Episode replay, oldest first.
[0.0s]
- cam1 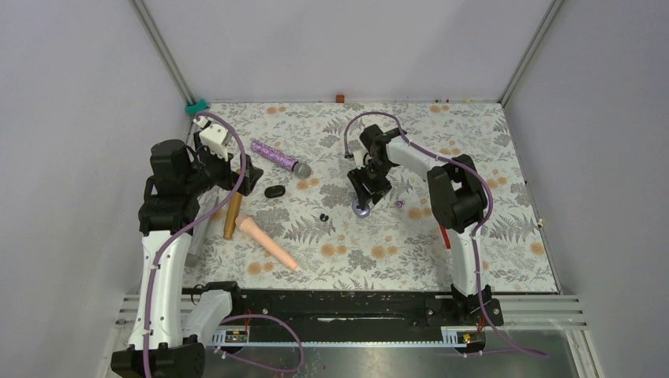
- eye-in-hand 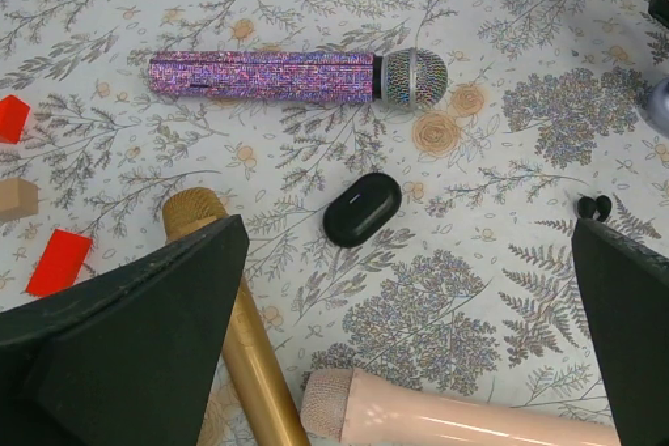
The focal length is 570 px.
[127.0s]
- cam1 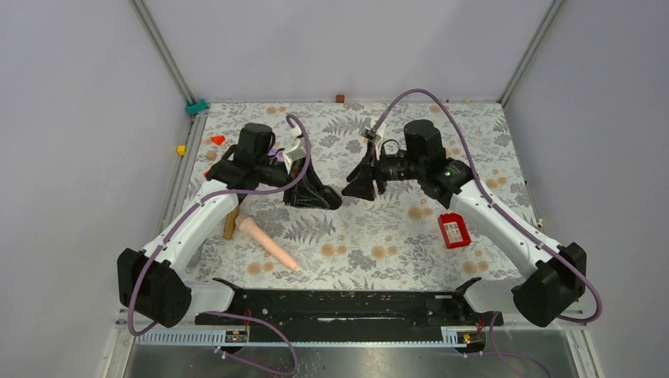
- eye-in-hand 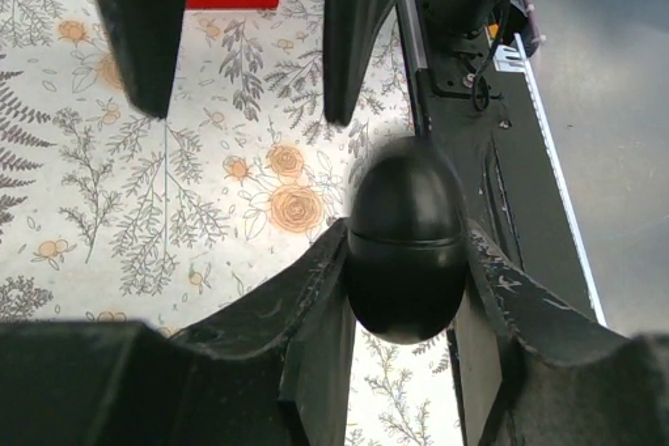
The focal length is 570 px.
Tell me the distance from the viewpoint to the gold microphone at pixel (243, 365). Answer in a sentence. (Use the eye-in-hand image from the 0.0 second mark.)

Measured from the camera, the gold microphone at pixel (243, 365) is 38cm away.

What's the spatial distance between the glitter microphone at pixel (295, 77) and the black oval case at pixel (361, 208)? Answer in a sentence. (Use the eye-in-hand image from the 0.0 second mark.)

The distance separating the glitter microphone at pixel (295, 77) and the black oval case at pixel (361, 208) is roughly 12cm.

